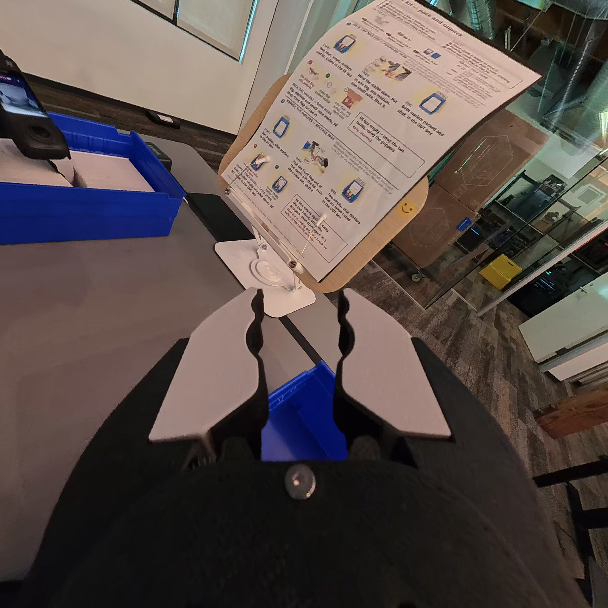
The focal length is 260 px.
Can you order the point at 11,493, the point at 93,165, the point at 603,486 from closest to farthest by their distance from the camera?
the point at 11,493, the point at 93,165, the point at 603,486

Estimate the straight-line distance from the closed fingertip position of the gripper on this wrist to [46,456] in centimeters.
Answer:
30.4

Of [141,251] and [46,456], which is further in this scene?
[141,251]

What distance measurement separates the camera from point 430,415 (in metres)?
0.067

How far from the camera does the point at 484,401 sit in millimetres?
2081

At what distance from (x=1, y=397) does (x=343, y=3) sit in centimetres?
467.4

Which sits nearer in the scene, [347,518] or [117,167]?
[347,518]

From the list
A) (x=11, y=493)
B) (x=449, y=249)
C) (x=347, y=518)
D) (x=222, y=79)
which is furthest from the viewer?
(x=449, y=249)

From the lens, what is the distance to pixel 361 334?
0.095 metres

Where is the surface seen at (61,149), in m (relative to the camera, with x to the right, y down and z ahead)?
(-0.294, -0.187, 0.309)

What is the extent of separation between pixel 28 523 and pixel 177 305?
27.6 cm

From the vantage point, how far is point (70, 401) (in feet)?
0.911

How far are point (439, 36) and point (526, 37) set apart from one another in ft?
20.737

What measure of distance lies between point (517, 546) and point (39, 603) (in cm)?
7.9

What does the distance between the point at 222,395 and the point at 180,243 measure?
0.525m

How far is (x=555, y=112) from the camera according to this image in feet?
14.604

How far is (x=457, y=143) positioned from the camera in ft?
1.117

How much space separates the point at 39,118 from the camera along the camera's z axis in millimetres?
298

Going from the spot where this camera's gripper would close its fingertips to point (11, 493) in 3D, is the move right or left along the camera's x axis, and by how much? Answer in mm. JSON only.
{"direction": "left", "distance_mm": 251}

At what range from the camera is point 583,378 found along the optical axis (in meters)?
3.405

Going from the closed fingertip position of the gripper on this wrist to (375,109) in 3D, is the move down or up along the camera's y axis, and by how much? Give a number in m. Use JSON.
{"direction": "up", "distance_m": 0.277}

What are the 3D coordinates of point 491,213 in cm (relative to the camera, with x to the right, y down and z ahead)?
(349.0, -168.5, 475.3)

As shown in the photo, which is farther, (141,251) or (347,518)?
(141,251)

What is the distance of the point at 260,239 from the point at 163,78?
119.12 inches

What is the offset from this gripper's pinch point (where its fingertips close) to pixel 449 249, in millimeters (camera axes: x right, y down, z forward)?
(2498, -934, 4223)

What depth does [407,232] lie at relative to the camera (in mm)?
2885

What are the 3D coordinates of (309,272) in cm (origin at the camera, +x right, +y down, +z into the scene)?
(0.9, -5.1, 41.1)
